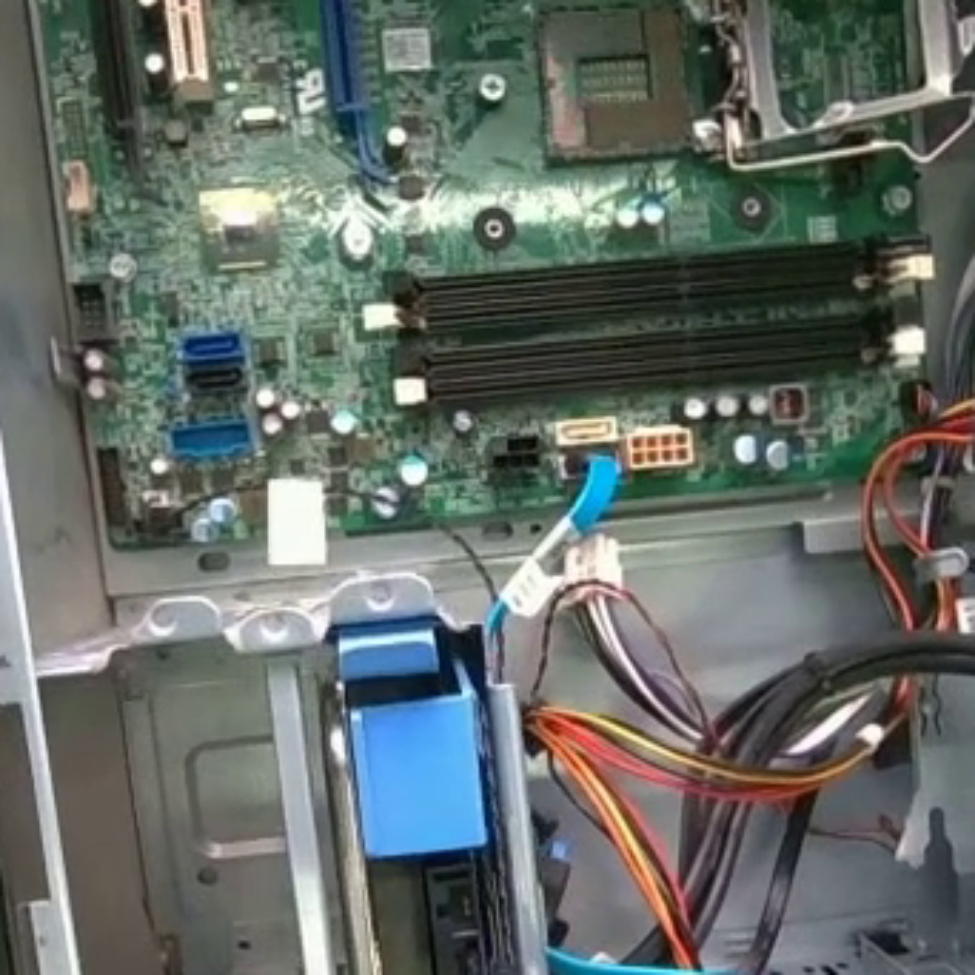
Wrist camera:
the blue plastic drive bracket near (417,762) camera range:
198mm.
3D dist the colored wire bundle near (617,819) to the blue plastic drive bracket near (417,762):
108mm.
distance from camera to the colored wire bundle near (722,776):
291mm.
